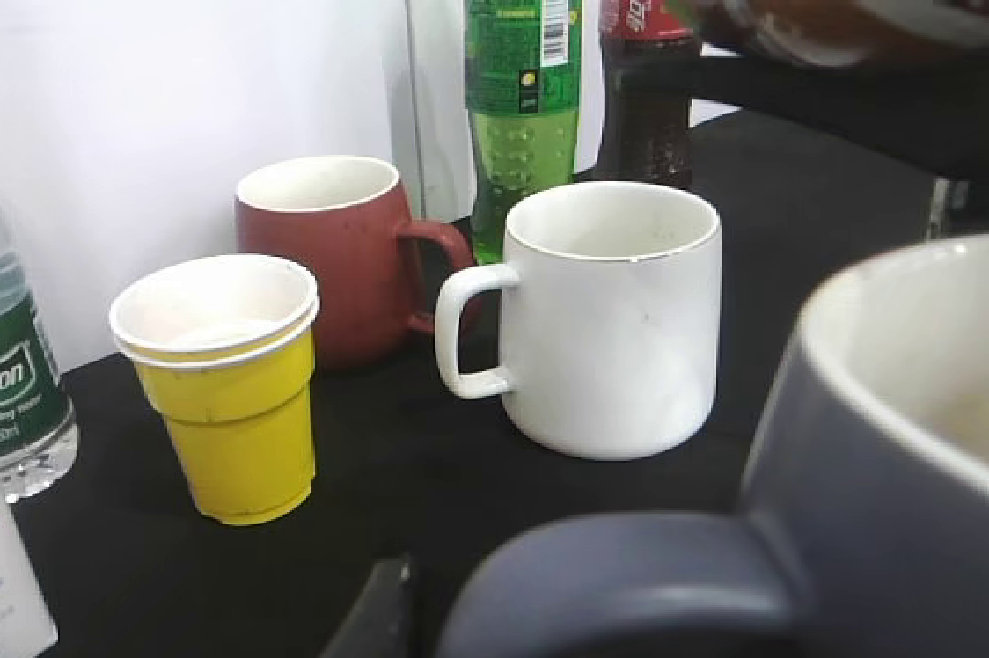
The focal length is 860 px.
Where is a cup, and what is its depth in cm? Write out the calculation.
Pixel: (608, 277)
Endpoints: (435, 320), (718, 320)
Apparent span = 718 - 435 = 283 px
Physical span ≈ 10.8 cm
Depth = focal length * physical span / apparent span = 860 * 10.8 / 283 = 32.8 cm
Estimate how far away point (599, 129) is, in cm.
63.5
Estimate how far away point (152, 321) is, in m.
0.313
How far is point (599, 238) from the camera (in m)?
0.378
